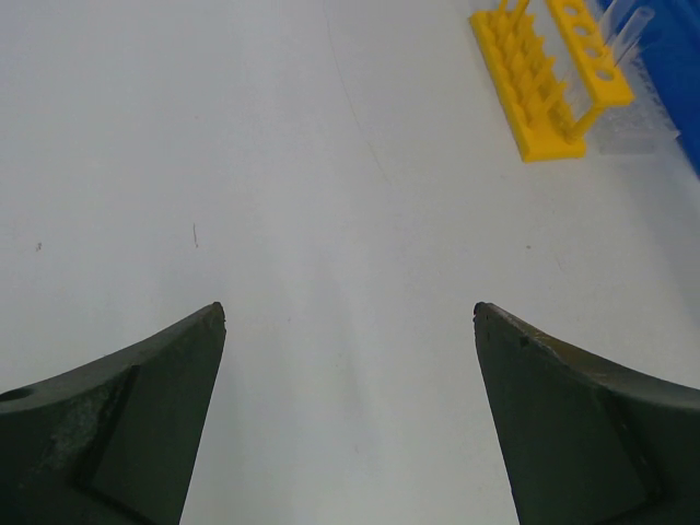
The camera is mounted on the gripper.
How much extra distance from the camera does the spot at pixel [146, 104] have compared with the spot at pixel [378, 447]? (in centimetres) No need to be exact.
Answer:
11 centimetres
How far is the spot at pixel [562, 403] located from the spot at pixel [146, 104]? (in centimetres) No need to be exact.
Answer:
50 centimetres
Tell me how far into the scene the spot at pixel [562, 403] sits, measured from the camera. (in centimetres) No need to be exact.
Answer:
9 centimetres
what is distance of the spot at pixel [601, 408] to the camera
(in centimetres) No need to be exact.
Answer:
7 centimetres
